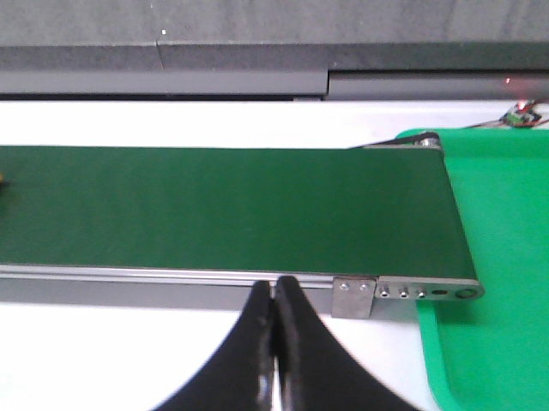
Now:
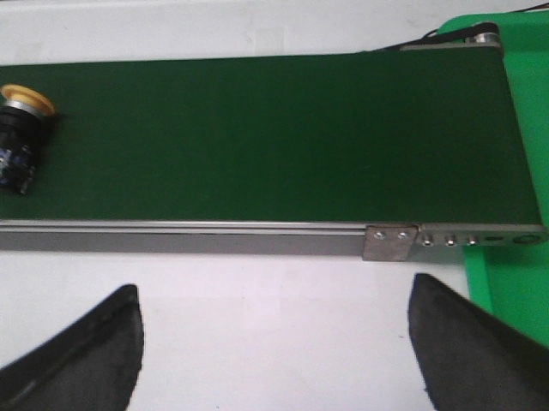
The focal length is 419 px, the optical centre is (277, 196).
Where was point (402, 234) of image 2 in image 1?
[363, 286]
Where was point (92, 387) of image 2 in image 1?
on the gripper
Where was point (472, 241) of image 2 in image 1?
[421, 292]
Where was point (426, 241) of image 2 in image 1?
[383, 291]
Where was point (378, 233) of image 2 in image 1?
[343, 284]
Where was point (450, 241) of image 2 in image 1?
[403, 293]
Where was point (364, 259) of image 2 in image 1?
[332, 316]
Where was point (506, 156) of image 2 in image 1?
[446, 227]
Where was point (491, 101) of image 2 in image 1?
[433, 186]
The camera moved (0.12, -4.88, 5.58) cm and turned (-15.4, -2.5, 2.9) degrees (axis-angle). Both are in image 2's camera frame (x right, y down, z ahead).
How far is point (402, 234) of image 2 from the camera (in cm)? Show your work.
In image 1: (363, 286)
Lens distortion: small
Corrected for the turn = (363, 286) rotated by (15.4, 2.5, -2.9) degrees = (382, 167)
Parallax in y = 167 − 234 = -67 px
Pixels from centre = 167 − 196 = -29 px
Depth = (focal length × move down − pixels from centre × move ahead) / parallax = (419 × (-4.88) − (-29) × 5.58) / (-67) = (-2044.72 − (-161.82)) / (-67) = -1882.9 / (-67) = 28.1 cm
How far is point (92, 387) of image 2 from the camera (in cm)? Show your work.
In image 1: it moves with the camera, so can't triangulate
Depth by eye ≈ 8.6 cm
